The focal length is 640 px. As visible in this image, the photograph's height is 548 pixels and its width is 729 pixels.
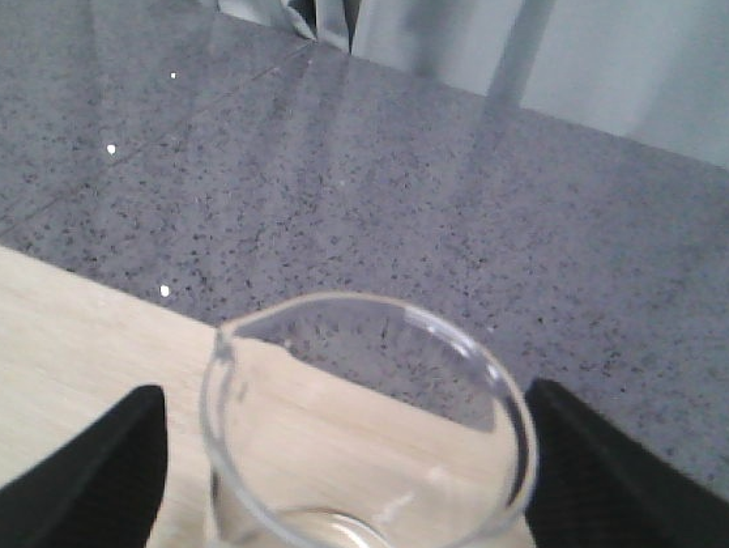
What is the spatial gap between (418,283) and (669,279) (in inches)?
4.96

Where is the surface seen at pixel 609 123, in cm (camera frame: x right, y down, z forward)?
(17.3, -10.6, 45.4)

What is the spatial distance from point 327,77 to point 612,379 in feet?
0.914

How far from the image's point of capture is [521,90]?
481 millimetres

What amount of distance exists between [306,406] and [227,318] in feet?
0.200

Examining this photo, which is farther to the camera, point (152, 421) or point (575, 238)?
point (575, 238)

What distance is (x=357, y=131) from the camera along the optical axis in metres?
0.365

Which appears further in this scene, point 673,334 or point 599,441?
point 673,334

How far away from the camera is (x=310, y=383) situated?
0.173 meters

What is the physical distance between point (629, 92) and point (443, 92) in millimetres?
126

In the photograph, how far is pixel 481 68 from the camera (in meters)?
0.469

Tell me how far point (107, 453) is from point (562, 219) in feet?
0.918

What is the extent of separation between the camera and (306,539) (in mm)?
85

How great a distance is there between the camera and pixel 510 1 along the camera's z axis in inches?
17.42

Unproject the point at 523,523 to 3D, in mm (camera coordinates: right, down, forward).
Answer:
(37, 58, 153)

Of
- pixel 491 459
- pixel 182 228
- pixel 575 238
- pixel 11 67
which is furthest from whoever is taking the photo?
pixel 11 67

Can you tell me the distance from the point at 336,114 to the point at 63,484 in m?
0.322

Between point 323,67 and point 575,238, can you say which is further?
point 323,67

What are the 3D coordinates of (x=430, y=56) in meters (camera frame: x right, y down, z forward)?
(0.049, -0.161, 0.470)

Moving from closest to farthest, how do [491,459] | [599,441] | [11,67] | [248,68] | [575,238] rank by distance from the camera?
[599,441] < [491,459] < [575,238] < [11,67] < [248,68]

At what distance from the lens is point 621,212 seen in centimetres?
34.6

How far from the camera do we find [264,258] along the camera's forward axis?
0.248 m

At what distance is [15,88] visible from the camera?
320 millimetres
